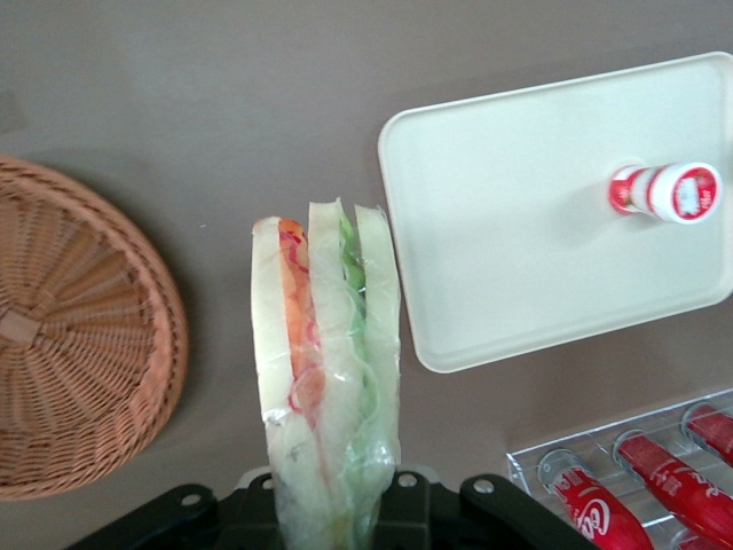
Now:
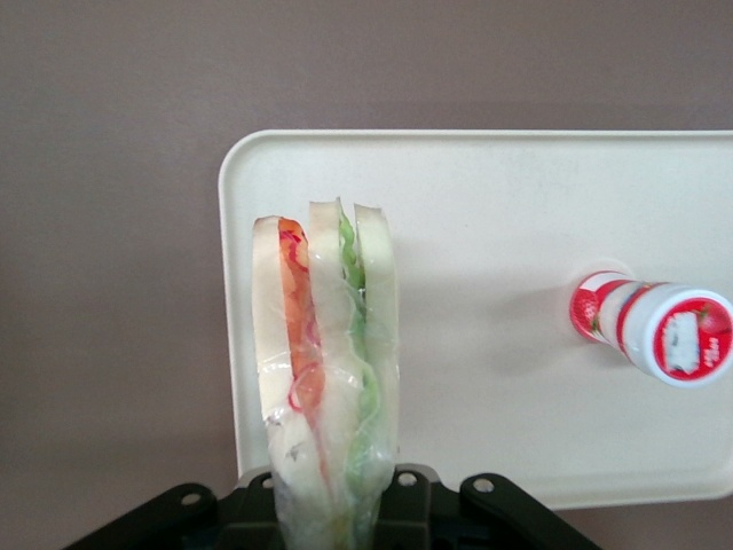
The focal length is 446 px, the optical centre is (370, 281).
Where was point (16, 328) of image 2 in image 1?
hidden
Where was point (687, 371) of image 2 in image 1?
[693, 213]
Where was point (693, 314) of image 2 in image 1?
[692, 178]
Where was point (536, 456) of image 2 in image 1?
[598, 299]
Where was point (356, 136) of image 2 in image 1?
[459, 104]
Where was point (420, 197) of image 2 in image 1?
[504, 138]
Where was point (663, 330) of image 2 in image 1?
[676, 191]
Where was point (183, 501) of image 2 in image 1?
on the gripper
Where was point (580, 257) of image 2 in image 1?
[610, 159]
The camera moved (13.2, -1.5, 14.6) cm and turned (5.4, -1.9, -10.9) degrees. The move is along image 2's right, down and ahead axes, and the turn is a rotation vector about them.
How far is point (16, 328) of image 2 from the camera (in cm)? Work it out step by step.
Same point in image 1: hidden, so can't triangulate
Depth by eye ≈ 28.4 cm
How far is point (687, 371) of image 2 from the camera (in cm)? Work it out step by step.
Same point in image 1: (693, 213)
Lens distortion: small
Without the rotation = (693, 213) rotated by (-5.4, 1.9, 10.9) degrees = (718, 319)
Shift in y = 319 − 371 = -52 px
Pixels from centre = 319 − 281 = 38 px
Depth = (focal length × move down − pixels from centre × move ahead) / shift = (446 × (-1.5) − 38 × 14.6) / (-52) = (-669 − 554.8) / (-52) = -1223.8 / (-52) = 23.5 cm
